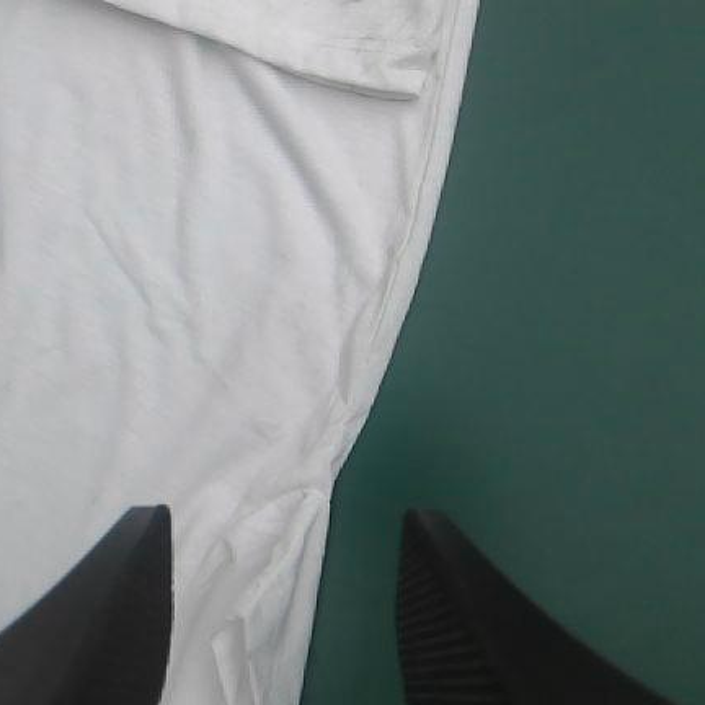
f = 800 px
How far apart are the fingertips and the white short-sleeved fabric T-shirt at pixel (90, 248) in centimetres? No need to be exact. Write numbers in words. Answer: twenty-seven centimetres
